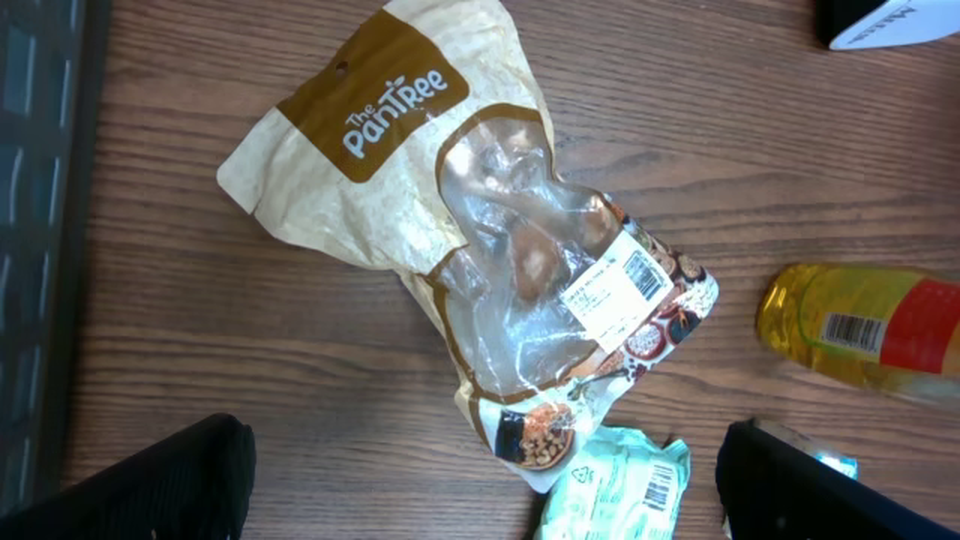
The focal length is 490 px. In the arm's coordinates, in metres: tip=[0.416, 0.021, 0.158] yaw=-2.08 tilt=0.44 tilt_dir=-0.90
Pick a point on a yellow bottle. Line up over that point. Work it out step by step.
Yellow bottle: pixel (861, 321)
Where the gripper would land: (424, 318)
Error right in the picture ≈ 0.202 m
Error up in the picture ≈ 0.005 m
Picture right, in the arm's axes = (cos(yaw), sin(yaw)) = (cos(-2.08), sin(-2.08)) = (-0.487, -0.873)
Picture up, in the arm's axes = (-sin(yaw), cos(yaw)) = (0.873, -0.487)
Move = error right × picture right + error up × picture up = 0.202 × (-0.487, -0.873) + 0.005 × (0.873, -0.487) = (-0.094, -0.179) m
New position = tip + move = (0.416, 0.021) + (-0.094, -0.179) = (0.322, -0.158) m
Length of the move = √((-0.094)² + (-0.179)²) = 0.202 m
Lined up already (within 0.02 m)? 0.202 ≥ 0.02, so no
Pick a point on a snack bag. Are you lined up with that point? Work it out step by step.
Snack bag: pixel (387, 171)
Where the gripper would land: (424, 318)
Error right in the picture ≈ -0.019 m
Error up in the picture ≈ 0.069 m
Picture right, in the arm's axes = (cos(yaw), sin(yaw)) = (cos(-2.08), sin(-2.08)) = (-0.487, -0.873)
Picture up, in the arm's axes = (-sin(yaw), cos(yaw)) = (0.873, -0.487)
Move = error right × picture right + error up × picture up = -0.019 × (-0.487, -0.873) + 0.069 × (0.873, -0.487) = (0.069, -0.017) m
New position = tip + move = (0.416, 0.021) + (0.069, -0.017) = (0.485, 0.004) m
Length of the move = √(0.069² + (-0.017)²) = 0.071 m
Lined up (within 0.02 m)? 0.071 ≥ 0.02, so no
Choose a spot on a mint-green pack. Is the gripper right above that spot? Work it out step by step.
Mint-green pack: pixel (621, 485)
Where the gripper would land: (424, 318)
Error right in the picture ≈ 0.104 m
Error up in the picture ≈ -0.087 m
Picture right, in the arm's axes = (cos(yaw), sin(yaw)) = (cos(-2.08), sin(-2.08)) = (-0.487, -0.873)
Picture up, in the arm's axes = (-sin(yaw), cos(yaw)) = (0.873, -0.487)
Move = error right × picture right + error up × picture up = 0.104 × (-0.487, -0.873) + (-0.087) × (0.873, -0.487) = (-0.127, -0.048) m
New position = tip + move = (0.416, 0.021) + (-0.127, -0.048) = (0.289, -0.027) m
Length of the move = √((-0.127)² + (-0.048)²) = 0.136 m
Lined up (within 0.02 m)? 0.136 ≥ 0.02, so no
